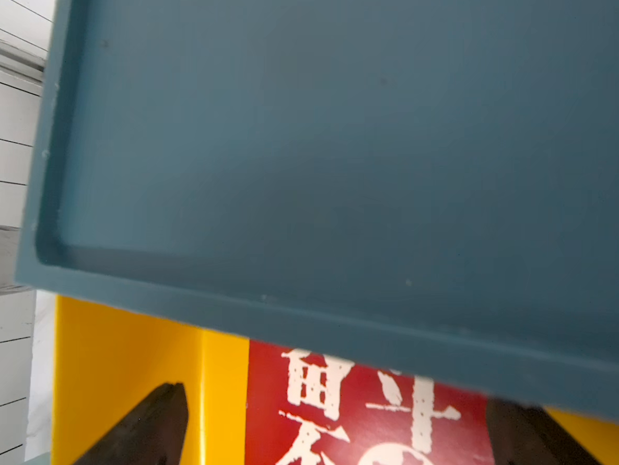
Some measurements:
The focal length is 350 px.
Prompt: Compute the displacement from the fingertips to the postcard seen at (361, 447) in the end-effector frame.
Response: 9mm right, then 40mm down, then 13mm forward.

